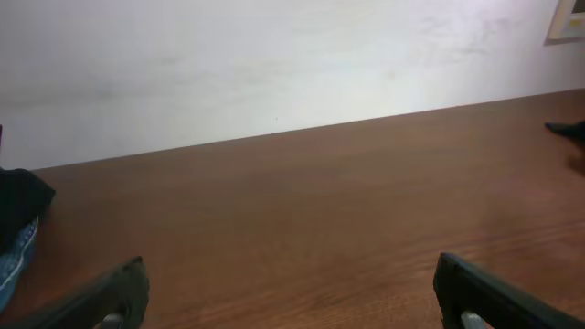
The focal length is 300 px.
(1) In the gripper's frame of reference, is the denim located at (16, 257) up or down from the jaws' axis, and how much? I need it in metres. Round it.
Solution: Down 0.15 m.
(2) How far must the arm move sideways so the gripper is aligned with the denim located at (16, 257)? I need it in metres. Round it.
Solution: Left 0.29 m.
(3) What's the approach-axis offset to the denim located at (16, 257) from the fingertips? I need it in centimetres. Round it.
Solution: 16 cm.
